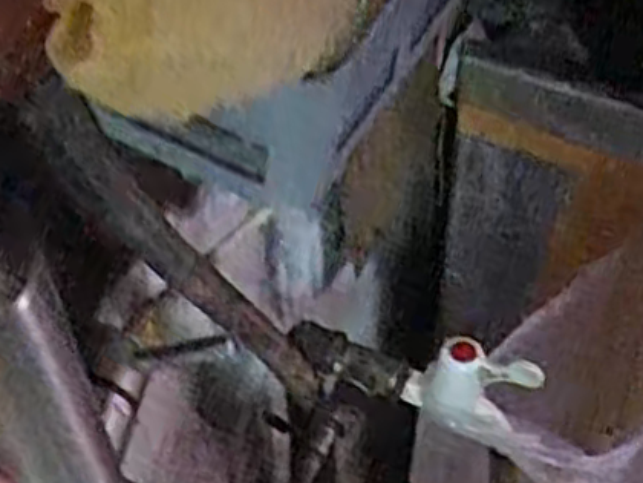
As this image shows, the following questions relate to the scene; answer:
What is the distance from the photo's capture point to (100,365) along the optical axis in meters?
0.41

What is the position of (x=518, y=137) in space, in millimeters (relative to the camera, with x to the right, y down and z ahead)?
(146, -77, 748)

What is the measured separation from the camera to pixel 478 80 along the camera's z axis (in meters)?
0.74

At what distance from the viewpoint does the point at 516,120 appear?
74.0cm

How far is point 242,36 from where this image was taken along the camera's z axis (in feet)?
0.87

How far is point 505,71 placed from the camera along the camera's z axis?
71.7 cm

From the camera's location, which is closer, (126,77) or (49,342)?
(126,77)

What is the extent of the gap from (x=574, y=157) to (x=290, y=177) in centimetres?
43.3

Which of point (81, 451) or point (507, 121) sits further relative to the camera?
point (507, 121)

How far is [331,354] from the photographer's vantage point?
24.09 inches

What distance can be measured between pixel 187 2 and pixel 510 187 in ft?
1.87

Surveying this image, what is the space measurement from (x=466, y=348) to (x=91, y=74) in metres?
0.34

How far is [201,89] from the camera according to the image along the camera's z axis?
262mm

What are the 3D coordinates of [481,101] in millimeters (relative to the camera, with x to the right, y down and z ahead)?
(118, -102, 748)

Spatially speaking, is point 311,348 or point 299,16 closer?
point 299,16

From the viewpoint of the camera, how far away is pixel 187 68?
0.835ft

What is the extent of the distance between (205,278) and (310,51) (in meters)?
0.17

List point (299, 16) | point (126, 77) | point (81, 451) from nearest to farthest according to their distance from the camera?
point (126, 77)
point (299, 16)
point (81, 451)

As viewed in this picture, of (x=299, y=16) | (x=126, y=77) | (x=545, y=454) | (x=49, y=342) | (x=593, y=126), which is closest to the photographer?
(x=126, y=77)

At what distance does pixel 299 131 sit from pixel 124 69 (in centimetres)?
8.8

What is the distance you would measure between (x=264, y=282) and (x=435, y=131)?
220mm

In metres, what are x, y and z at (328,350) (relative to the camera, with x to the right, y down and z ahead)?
(0.004, 0.066, 0.613)

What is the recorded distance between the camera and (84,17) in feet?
0.84
